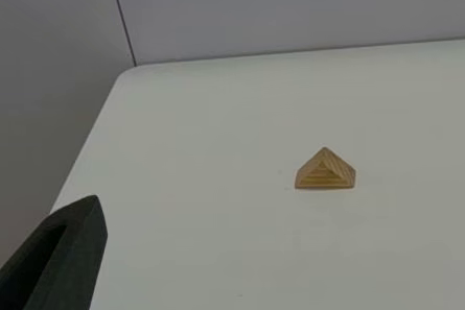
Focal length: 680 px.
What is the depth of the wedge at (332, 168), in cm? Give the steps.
Physical size ~ 4.3 cm
Endpoints: (300, 168), (353, 168)
Size in the image = 353 - 300 = 53 px
Depth = focal length * physical size / size in the image = 680 * 4.3 / 53 = 55.2 cm
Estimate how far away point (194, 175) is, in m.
0.568
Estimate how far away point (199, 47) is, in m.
0.735
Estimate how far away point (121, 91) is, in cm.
69.1
